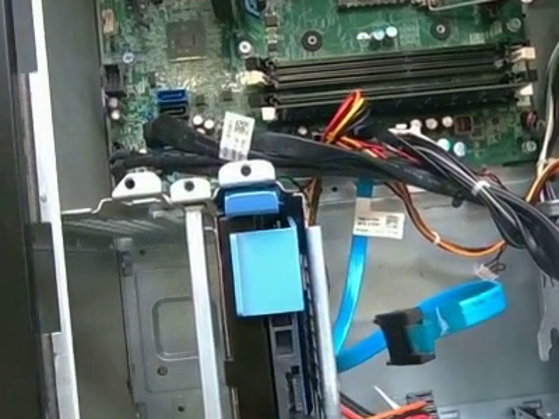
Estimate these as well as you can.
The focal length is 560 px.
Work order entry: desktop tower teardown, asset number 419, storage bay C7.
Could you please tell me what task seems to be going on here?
It looks like an opened computer is being worked on or taken apart, though no action is clearly visible.
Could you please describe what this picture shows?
The picture shows the inside of an open computer case, with a green circuit board at the top, bundles of black and coloured cables across the middle, and blue plastic parts and flat blue cables below.
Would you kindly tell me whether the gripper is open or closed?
I can't tell; no gripper is clearly visible.
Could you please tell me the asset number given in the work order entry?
Asset number 419
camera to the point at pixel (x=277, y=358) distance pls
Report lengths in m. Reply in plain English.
0.175m from the camera.
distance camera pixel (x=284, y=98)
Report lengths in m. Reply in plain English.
The depth is 0.310m.
